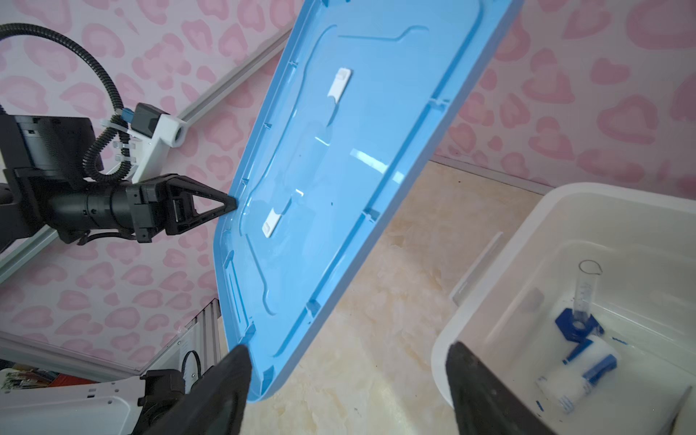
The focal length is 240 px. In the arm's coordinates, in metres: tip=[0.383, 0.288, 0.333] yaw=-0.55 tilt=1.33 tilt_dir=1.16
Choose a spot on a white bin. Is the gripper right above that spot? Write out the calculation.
White bin: pixel (621, 222)
Spot straight below the gripper: below the picture
Offset right in the picture ~ 0.202 m
Offset up in the picture ~ 0.127 m
Picture right, in the arm's axes = (cos(yaw), sin(yaw)) = (cos(-0.55), sin(-0.55)) = (0.853, -0.523)
Picture up, in the arm's axes = (-sin(yaw), cos(yaw)) = (0.523, 0.853)
Move = offset right * picture right + offset up * picture up = 0.202 * (0.853, -0.523) + 0.127 * (0.523, 0.853) = (0.239, 0.003) m
New position = tip + move = (0.383, 0.288) + (0.239, 0.003) = (0.622, 0.291) m
Distance to move = sqrt(0.239**2 + 0.003**2) = 0.239 m
Lined up (within 0.02 m)? 0.239 >= 0.02, so no
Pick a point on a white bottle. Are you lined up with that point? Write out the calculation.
White bottle: pixel (564, 380)
Spot straight below the gripper: below the picture
Offset right in the picture ~ 0.116 m
Offset up in the picture ~ 0.045 m
Picture right, in the arm's axes = (cos(yaw), sin(yaw)) = (cos(-0.55), sin(-0.55)) = (0.853, -0.523)
Picture up, in the arm's axes = (-sin(yaw), cos(yaw)) = (0.523, 0.853)
Move = offset right * picture right + offset up * picture up = 0.116 * (0.853, -0.523) + 0.045 * (0.523, 0.853) = (0.122, -0.022) m
New position = tip + move = (0.383, 0.288) + (0.122, -0.022) = (0.505, 0.266) m
Distance to move = sqrt(0.122**2 + (-0.022)**2) = 0.124 m
Lined up (within 0.02 m)? 0.124 >= 0.02, so no
